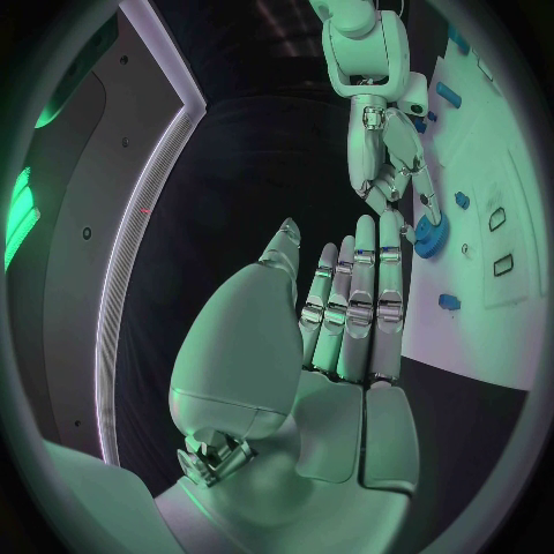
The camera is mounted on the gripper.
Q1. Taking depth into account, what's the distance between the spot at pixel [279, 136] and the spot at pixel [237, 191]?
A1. roughly 344 millimeters

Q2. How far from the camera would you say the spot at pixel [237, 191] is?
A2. roughly 714 millimeters

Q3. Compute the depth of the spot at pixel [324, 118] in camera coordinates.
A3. roughly 676 millimeters

